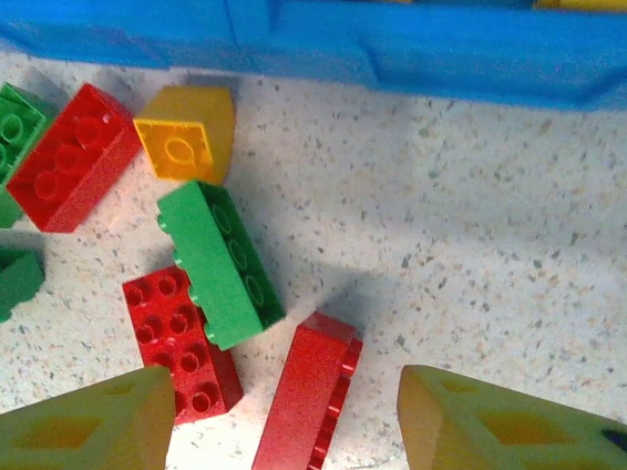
If someone blew on the green brick at (219, 262) from the side facing away from the middle of the photo, which way would it drift in the image, right or left?
right
From the viewpoint of someone looking out from the camera, is the green brick at (219, 262) on their left or right?
left
